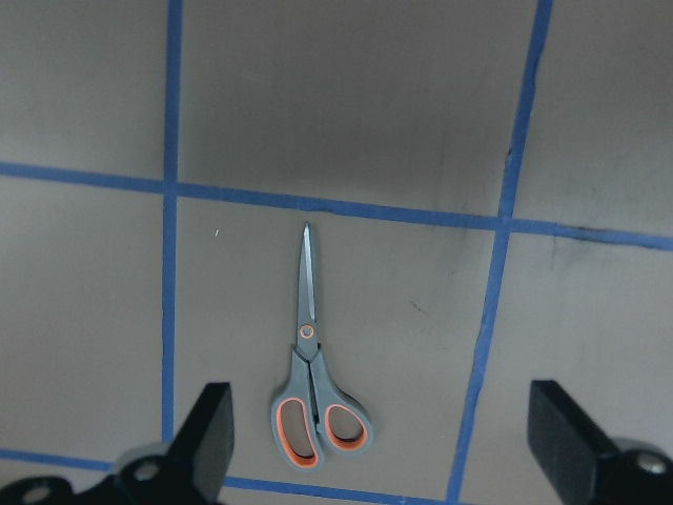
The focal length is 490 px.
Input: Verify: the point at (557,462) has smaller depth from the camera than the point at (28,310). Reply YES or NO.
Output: YES
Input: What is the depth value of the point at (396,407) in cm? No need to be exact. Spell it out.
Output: thirty-eight centimetres
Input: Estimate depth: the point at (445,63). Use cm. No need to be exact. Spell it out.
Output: thirty-three centimetres
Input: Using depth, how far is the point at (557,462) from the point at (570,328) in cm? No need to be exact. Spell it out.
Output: twenty-six centimetres
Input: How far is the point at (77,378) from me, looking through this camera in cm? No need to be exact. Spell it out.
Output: thirty-nine centimetres
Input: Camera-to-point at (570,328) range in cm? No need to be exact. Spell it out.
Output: thirty-six centimetres
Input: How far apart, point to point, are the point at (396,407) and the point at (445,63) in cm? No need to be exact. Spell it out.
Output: twenty-six centimetres
